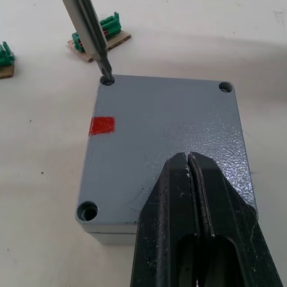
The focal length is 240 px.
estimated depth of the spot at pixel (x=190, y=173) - 0.08 m
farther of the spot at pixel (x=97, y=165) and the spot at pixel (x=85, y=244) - the spot at pixel (x=85, y=244)
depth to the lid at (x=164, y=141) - 0.11 m
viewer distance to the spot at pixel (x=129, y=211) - 0.09 m
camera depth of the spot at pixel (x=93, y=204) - 0.09 m
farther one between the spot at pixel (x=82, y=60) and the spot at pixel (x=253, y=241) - the spot at pixel (x=82, y=60)
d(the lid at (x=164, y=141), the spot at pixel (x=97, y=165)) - 0.03 m
